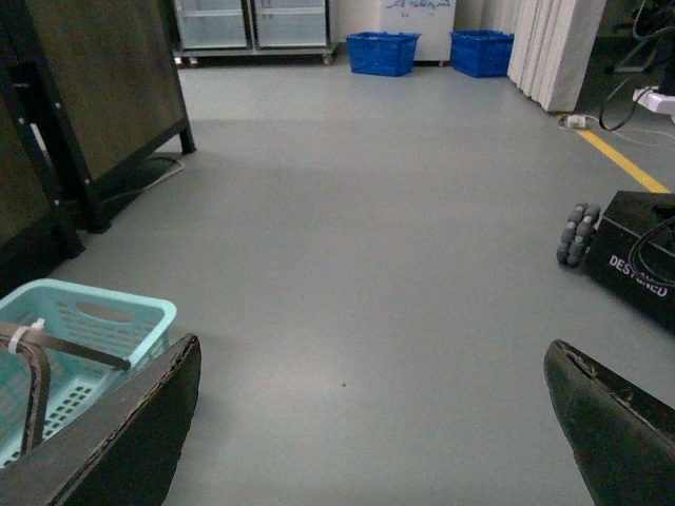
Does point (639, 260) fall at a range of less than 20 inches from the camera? No
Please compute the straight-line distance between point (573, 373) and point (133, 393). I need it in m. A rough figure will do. 0.09 metres
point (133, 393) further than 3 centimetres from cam Yes
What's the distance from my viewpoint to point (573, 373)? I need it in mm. 87 millimetres
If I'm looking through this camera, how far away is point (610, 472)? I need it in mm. 79 millimetres
